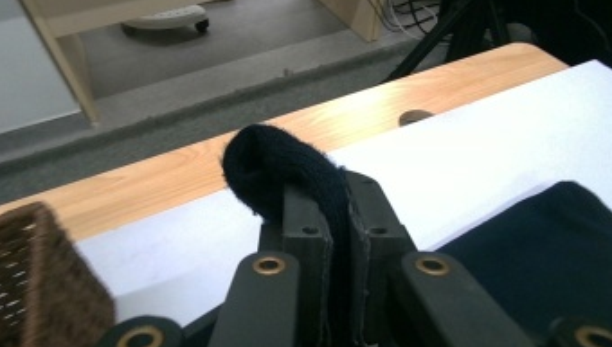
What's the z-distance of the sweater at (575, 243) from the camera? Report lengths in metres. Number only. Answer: 0.319
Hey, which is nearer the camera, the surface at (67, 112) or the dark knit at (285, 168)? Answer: dark knit at (285, 168)
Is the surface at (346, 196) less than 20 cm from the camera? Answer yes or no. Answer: yes
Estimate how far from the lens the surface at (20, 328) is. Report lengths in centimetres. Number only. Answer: 27.0
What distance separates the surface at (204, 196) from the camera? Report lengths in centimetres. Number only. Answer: 37.0
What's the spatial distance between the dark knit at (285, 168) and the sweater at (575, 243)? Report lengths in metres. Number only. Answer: 0.315
